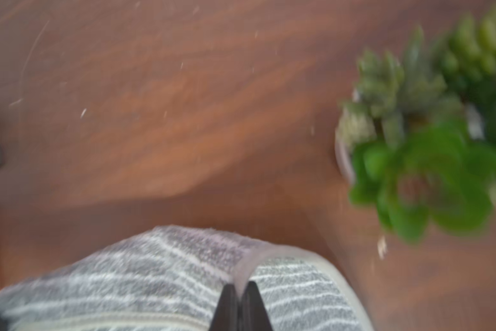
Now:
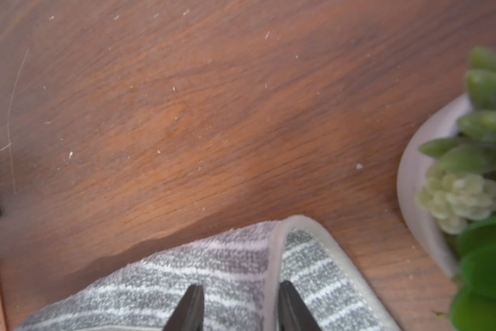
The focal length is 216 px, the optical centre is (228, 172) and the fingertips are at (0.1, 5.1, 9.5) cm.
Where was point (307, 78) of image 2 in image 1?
[282, 68]
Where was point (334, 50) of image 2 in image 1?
[301, 51]
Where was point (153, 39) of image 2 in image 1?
[168, 26]
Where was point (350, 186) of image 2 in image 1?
[306, 144]
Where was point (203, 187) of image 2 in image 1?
[200, 143]
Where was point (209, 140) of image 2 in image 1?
[207, 107]
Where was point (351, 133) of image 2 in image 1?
[308, 107]
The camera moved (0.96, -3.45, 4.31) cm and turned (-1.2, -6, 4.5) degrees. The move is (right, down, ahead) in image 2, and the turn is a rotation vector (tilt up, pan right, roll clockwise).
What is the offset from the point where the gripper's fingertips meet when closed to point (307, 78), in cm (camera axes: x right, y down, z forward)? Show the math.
Same point in image 1: (282, 68)
Lens distortion: small, but non-square pixels can throw off triangulation
Estimated depth ~ 11.7 cm
Right of the camera ~ 4.3 cm
Down from the camera ~ -4.7 cm
From the fingertips = (right, down, depth) - fingertips = (4.3, -4.7, 11.7) - (0.1, 5.1, 9.5) = (4.2, -9.8, 2.2) cm
Between the fingers? no
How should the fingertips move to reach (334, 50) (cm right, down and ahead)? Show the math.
Same point in image 1: (301, 51)
Lens distortion: small, but non-square pixels can throw off triangulation
Estimated depth ~ 11.2 cm
Right of the camera ~ 5.5 cm
Down from the camera ~ -5.9 cm
From the fingertips = (right, down, depth) - fingertips = (5.5, -5.9, 11.2) - (0.1, 5.1, 9.5) = (5.4, -11.0, 1.7) cm
Between the fingers? no
